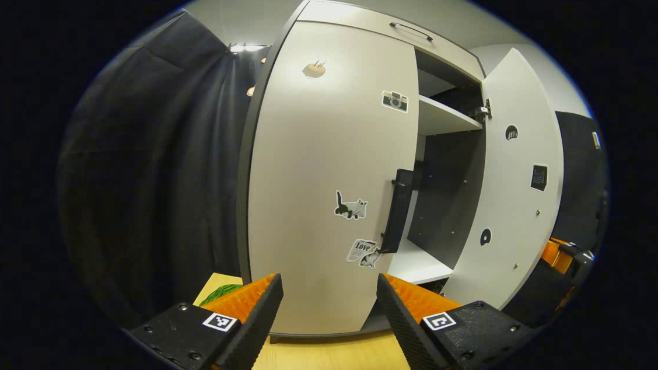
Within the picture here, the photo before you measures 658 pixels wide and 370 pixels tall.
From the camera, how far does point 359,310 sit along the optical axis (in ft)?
1.058

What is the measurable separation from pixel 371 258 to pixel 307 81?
1.128 ft

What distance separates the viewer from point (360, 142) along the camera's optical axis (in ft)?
0.872

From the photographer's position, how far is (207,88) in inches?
25.91

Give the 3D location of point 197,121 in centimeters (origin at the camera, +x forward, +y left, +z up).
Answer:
(66.2, 60.8, 34.8)

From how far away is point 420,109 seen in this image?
13.80 inches

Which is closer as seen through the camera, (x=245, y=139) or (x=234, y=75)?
(x=245, y=139)

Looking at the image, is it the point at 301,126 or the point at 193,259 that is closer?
the point at 301,126

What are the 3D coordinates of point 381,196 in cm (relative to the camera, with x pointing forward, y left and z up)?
(28.2, -8.2, -2.1)

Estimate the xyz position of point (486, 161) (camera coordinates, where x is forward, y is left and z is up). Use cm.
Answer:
(34.7, -39.9, 7.6)

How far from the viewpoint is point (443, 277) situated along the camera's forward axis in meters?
0.380

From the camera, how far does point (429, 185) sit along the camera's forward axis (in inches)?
22.67

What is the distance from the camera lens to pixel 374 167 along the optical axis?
27.4cm

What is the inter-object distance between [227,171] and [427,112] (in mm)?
869

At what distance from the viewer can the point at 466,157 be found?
0.420 meters

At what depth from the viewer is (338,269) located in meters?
0.293

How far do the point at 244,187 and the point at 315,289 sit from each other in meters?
0.239

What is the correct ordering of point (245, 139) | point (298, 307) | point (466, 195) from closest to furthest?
1. point (245, 139)
2. point (298, 307)
3. point (466, 195)

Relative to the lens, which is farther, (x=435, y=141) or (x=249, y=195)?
(x=435, y=141)

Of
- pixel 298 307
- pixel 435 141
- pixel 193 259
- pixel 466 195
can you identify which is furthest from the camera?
pixel 193 259

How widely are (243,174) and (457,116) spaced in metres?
0.458

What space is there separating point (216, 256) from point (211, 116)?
0.824 m

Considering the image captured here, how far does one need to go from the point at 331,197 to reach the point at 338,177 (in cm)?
3.4
